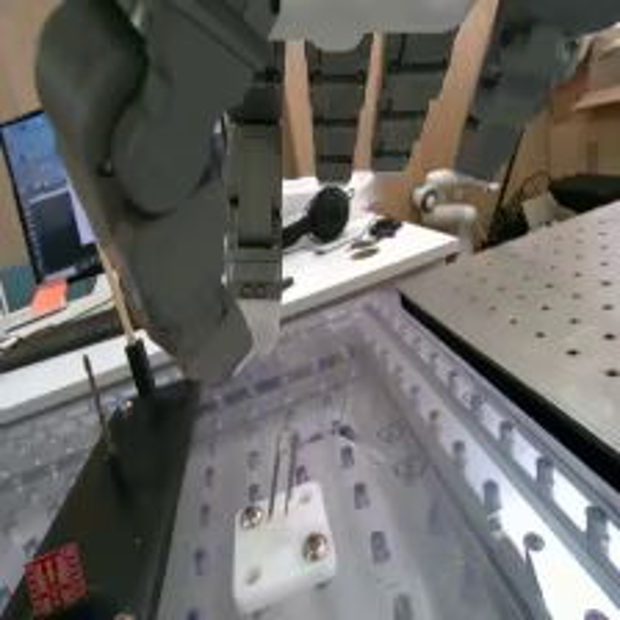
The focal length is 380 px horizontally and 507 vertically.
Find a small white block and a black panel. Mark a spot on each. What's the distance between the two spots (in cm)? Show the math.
Small white block: pixel (280, 554), depth ≈ 14.8 cm
Black panel: pixel (137, 485), depth ≈ 20.9 cm
Gap in the image plane ≈ 8.5 cm
Depth gap = 20.9 - 14.8 = 6.1 cm
Straight-line distance = sqrt(gap in the image plane^2 + depth gap^2) = sqrt(8.5^2 + 6.1^2) = 10.5 cm
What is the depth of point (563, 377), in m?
0.203
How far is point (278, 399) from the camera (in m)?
0.262
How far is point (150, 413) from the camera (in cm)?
27.7
